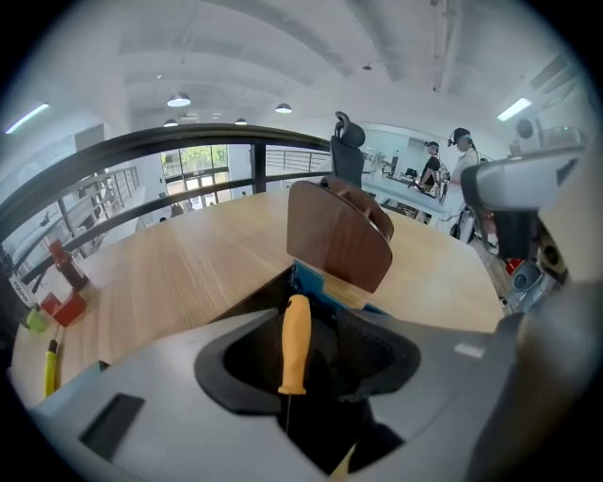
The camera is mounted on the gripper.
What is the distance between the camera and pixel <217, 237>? 27.0 cm
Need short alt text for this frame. Wrist view of gripper at a wooden table
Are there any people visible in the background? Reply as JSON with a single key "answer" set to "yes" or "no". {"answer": "yes"}
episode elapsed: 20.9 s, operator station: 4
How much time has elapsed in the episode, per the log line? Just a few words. 20.9 s
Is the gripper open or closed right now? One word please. Closed
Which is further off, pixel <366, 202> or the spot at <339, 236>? Pixel <366, 202>
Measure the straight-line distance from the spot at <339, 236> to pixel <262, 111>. 776.4 cm
